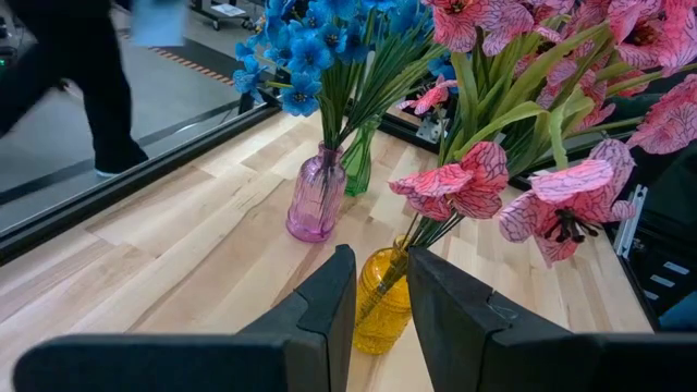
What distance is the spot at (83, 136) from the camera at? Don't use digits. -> One hundred eighty-three centimetres.
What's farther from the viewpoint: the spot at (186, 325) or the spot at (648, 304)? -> The spot at (648, 304).
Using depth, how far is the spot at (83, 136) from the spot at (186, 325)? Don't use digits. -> Two hundred centimetres.
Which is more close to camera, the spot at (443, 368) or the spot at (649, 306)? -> The spot at (443, 368).
